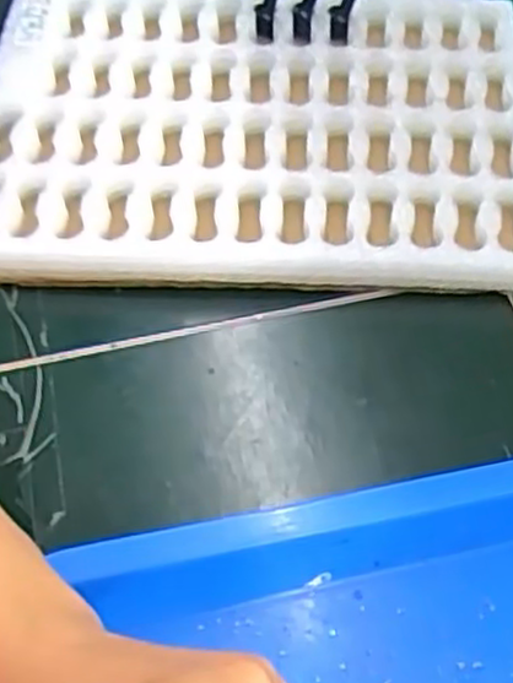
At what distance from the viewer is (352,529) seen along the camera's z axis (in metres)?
0.33

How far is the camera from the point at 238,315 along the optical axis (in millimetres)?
411

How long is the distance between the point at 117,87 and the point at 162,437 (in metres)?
0.19

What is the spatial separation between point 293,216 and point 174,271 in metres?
0.08

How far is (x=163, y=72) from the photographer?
0.46m

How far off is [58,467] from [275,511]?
99 millimetres

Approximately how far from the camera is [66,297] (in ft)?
1.40

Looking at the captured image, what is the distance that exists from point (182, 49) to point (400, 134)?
4.87 inches

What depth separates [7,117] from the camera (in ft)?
1.47

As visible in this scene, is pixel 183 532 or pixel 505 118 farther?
pixel 505 118

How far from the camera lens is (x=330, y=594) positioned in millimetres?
337

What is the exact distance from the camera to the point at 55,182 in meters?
0.43

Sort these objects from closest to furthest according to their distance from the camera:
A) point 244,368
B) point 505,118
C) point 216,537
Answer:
point 216,537 → point 244,368 → point 505,118

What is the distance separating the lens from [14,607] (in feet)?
0.84

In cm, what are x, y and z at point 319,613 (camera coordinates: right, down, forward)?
(2.4, 10.3, 33.4)

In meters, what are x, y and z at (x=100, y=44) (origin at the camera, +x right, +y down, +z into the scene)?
(-0.079, -0.152, 0.467)

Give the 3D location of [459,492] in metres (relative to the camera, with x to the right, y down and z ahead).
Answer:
(0.077, 0.057, 0.331)

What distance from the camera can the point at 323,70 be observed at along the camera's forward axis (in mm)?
465

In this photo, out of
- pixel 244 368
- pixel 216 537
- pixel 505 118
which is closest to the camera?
pixel 216 537

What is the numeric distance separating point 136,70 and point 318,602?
0.29 m

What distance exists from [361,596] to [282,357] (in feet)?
0.37
